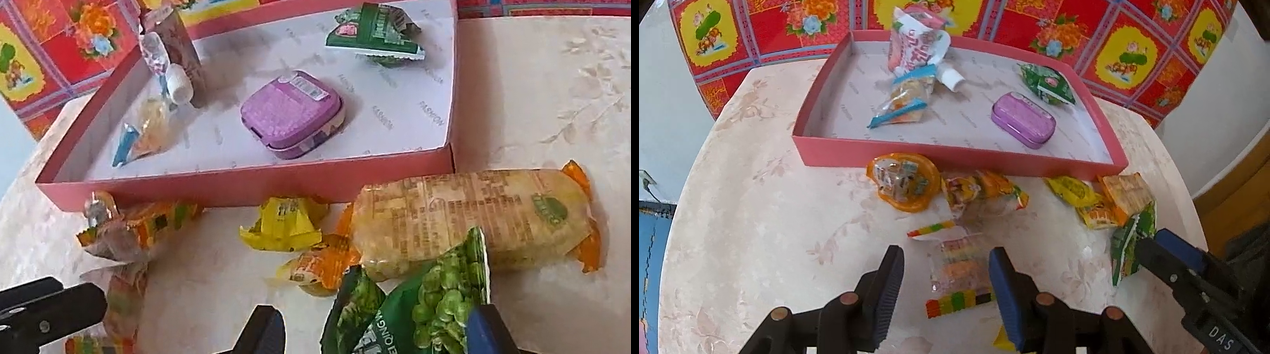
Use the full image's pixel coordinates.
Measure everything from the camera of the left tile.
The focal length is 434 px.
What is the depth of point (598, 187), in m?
0.172
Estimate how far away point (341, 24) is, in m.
0.239
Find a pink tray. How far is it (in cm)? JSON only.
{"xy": [251, 181], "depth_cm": 19.1}
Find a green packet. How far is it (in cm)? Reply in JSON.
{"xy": [378, 31], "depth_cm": 22.9}
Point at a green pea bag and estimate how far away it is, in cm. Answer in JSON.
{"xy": [413, 343], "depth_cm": 12.5}
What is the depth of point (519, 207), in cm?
14.9
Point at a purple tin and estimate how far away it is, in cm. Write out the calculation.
Position in the image: (293, 115)
Edge pixels: (263, 145), (325, 83)
Apparent size = √((325 − 263)² + (145 − 83)²) = 88 px
True size ≈ 4.8 cm
Distance from the camera = focal length × true size ÷ apparent size = 434 × 4.8 ÷ 88 = 23.7 cm
